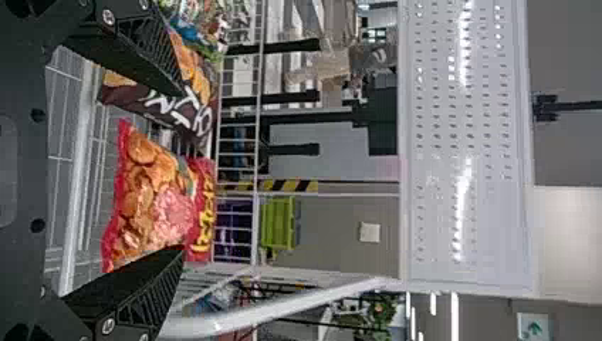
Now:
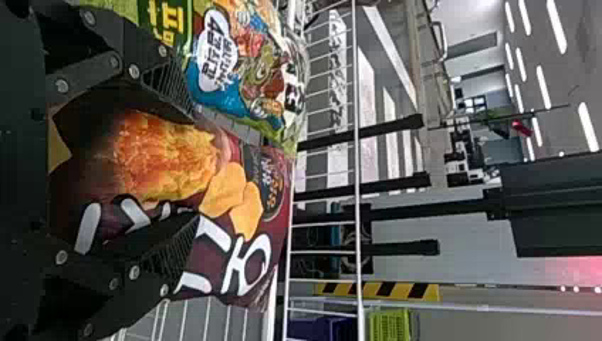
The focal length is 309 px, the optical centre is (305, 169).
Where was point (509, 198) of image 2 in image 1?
[368, 111]
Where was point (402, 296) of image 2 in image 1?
[290, 189]
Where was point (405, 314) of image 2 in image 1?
[290, 201]
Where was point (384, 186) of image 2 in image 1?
[283, 99]
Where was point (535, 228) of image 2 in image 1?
[382, 134]
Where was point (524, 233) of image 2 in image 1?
[375, 137]
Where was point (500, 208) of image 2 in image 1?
[362, 118]
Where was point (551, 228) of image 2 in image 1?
[391, 135]
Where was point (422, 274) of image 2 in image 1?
[307, 174]
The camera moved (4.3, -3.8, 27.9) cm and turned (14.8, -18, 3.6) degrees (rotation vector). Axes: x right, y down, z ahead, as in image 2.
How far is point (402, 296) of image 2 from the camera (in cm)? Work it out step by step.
Same point in image 1: (290, 189)
Lens distortion: small
Without the rotation = (290, 189) rotated by (-14.8, 18, -3.6) degrees = (396, 273)
Shift in y = 273 - 296 = -23 px
Pixels from centre = 273 - 169 = 104 px
Depth = (focal length * move down - pixels from centre * move ahead) / shift = (309 * (-3.8) - 104 * 27.9) / (-23) = (-1174.2 - 2901.6) / (-23) = -4075.8 / (-23) = 177.2 cm
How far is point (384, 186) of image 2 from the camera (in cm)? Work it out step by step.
Same point in image 1: (283, 99)
Lens distortion: small
Without the rotation = (283, 99) rotated by (-14.8, 18, -3.6) degrees = (380, 178)
Shift in y = 178 - 186 = -8 px, too small to triangulate
Estimated depth: about 159.4 cm
